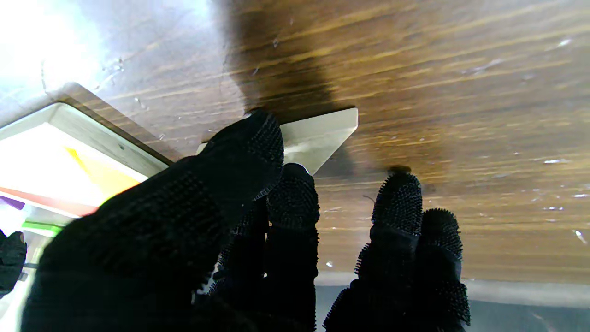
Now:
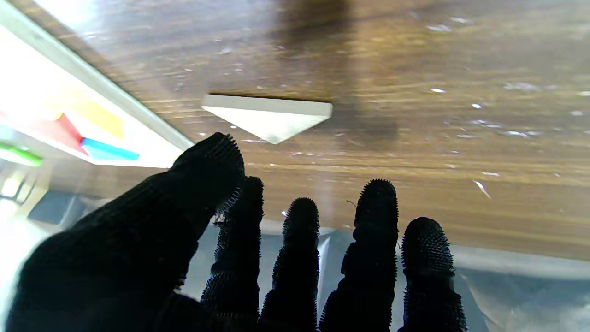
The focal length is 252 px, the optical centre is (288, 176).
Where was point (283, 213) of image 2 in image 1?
[326, 263]
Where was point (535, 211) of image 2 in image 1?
out of view
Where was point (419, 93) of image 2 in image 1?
[541, 164]
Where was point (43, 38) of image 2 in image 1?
[125, 149]
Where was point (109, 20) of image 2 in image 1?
[199, 128]
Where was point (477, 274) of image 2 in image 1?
[553, 311]
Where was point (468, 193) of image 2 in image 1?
[560, 240]
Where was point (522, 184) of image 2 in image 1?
out of view
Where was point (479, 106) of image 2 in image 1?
out of view
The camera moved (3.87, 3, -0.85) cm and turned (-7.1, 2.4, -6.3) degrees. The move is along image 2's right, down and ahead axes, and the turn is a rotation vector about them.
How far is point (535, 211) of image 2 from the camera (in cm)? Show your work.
In image 1: out of view, so can't triangulate
Depth ≈ 20.4 cm
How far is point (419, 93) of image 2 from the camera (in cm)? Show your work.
In image 1: (541, 164)
Lens distortion: small
Without the rotation = (541, 164) rotated by (7.1, -2.4, 6.3) degrees = (524, 160)
Parallax in x = 524 − 419 = 105 px
Pixels from centre = 524 − 288 = 236 px
Depth = (focal length × move right − pixels from centre × move ahead) ÷ parallax = (252 × 3.87 − 236 × (-0.85)) ÷ 105 = (975.24 − (-200.6)) ÷ 105 = 1175.84 ÷ 105 = 11.2 cm
